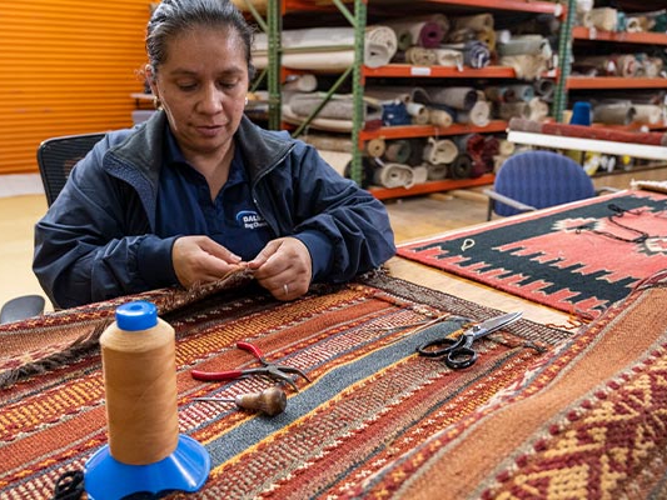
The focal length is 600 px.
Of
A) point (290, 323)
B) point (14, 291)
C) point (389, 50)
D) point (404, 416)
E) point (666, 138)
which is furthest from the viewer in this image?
point (389, 50)

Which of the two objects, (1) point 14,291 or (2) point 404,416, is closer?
(2) point 404,416

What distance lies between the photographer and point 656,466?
60 centimetres

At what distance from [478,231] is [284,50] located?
3.54m

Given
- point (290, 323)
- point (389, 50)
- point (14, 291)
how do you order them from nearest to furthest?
point (290, 323) → point (14, 291) → point (389, 50)

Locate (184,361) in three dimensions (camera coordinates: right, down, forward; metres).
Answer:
(-0.23, 0.18, 0.93)

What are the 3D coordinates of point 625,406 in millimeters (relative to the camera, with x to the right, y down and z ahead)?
(293, 158, 625)

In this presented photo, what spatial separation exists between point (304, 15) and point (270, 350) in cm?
500

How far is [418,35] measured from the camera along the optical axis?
4674mm

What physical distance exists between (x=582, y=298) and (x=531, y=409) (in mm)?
739

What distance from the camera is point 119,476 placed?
58cm

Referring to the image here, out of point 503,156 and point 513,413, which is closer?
point 513,413

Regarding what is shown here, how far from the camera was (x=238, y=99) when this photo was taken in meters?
1.28

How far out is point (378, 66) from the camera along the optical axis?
4313 millimetres

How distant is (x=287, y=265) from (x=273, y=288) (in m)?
0.05

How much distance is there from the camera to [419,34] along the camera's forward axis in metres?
4.67

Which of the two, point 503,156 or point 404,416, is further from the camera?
point 503,156

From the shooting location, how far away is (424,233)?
4.35m

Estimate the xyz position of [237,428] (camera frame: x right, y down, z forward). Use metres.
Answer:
(-0.12, 0.23, 0.76)

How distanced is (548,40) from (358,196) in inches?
186

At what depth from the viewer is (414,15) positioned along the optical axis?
5430 millimetres

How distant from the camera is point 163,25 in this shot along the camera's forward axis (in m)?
1.20

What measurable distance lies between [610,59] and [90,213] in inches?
243
